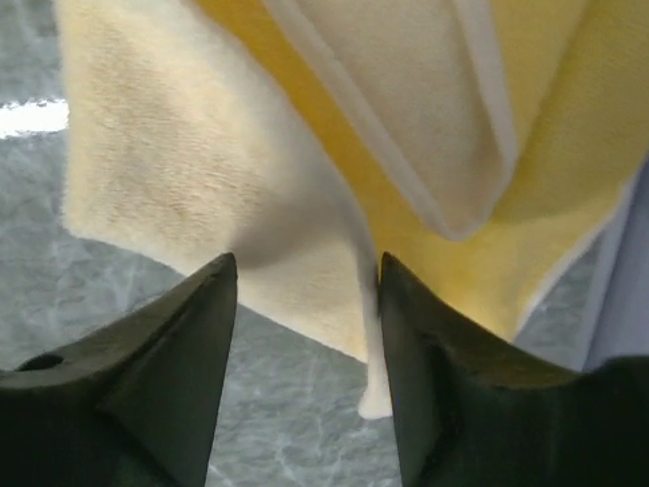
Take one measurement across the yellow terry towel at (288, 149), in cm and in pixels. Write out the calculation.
Actual size ≈ 16.0 cm
Edge pixels: (70, 149), (648, 149)
Size in pixels = 648 − 70 = 578 px
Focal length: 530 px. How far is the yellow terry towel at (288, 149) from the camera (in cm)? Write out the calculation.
Depth = focal length × actual size / size in pixels = 530 × 16.0 / 578 = 14.7 cm
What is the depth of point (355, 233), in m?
0.153
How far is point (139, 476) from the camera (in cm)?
7.5
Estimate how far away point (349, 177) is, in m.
0.153
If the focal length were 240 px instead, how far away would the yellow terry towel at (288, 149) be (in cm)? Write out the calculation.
Depth = focal length × actual size / size in pixels = 240 × 16.0 / 578 = 6.6 cm
